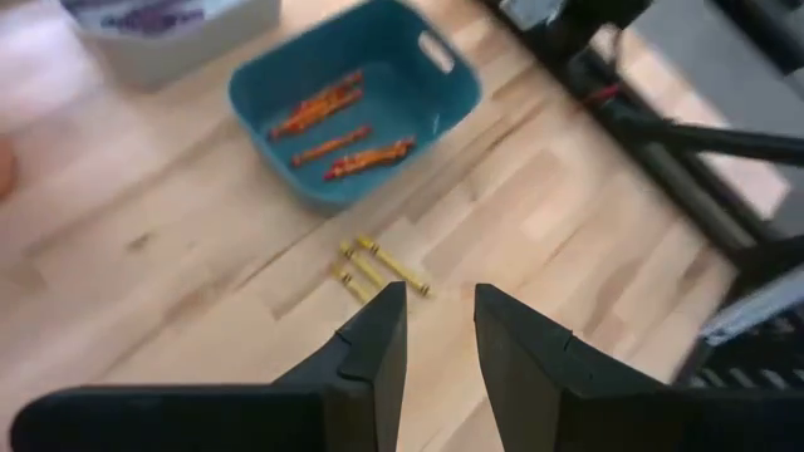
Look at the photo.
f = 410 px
**Question:** Robot, how far up or down in your own frame do you need to shift to line up with the white bin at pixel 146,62, in cm? Spell it out.
**Answer:** Up: seven centimetres.

**Question:** Give the along-axis distance from the fingertip plane to the white bin. Measure in cm. Spell it out.
**Answer:** Twenty-eight centimetres.

**Question:** How far is the yellow crayon at pixel 347,249 displaced sideways from the gripper fingers, in cm? Spell it out.
**Answer:** Left: seven centimetres.

**Question:** Suppose you drive the end effector forward by 63 centimetres. Would you still come up short of the yellow crayon at pixel 347,249?
**Answer:** No.

**Question:** Do we move right or left to line up with the white bin?
**Answer:** Left.

